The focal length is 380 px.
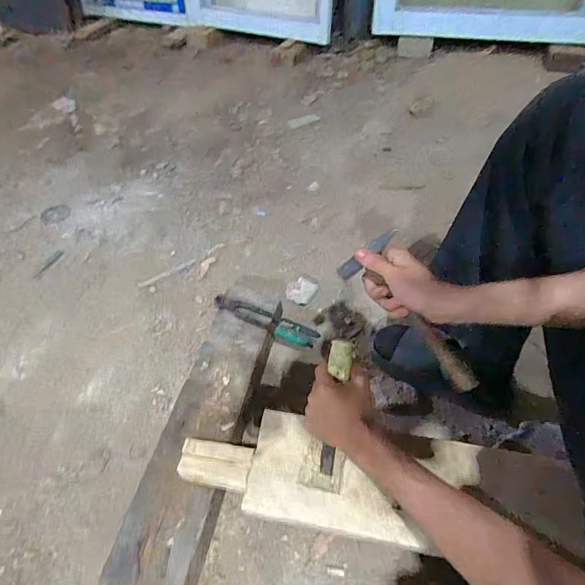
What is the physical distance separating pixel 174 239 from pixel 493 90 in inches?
46.72

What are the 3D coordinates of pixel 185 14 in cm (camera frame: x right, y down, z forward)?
(-56.2, -146.8, 200.2)

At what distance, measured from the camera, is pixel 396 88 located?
1441 mm

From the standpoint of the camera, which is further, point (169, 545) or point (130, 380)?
point (130, 380)

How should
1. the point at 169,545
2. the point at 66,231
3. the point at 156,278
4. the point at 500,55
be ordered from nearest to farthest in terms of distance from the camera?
the point at 169,545 < the point at 156,278 < the point at 66,231 < the point at 500,55

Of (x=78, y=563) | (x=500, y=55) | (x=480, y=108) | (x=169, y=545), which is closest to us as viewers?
(x=169, y=545)

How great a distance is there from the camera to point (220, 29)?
1.78 meters

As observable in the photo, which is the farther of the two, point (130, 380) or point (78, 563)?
point (130, 380)

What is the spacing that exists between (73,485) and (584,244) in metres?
0.84

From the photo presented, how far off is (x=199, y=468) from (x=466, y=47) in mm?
1757

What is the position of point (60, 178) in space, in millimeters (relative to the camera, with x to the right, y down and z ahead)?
(-736, -364, 1204)

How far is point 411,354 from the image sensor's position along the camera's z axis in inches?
28.08

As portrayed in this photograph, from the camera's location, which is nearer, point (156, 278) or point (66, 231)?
point (156, 278)

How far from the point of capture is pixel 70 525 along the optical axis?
1.983 feet

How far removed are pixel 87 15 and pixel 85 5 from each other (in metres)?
0.07

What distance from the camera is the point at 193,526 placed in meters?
0.54

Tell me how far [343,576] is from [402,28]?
5.934ft

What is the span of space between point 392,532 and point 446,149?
1.06 meters

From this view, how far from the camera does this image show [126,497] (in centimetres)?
62.5

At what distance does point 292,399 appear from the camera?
2.359 feet

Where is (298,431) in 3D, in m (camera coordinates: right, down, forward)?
(0.009, 0.204, 0.557)

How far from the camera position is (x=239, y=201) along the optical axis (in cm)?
109.0

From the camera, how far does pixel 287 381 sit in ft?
2.40
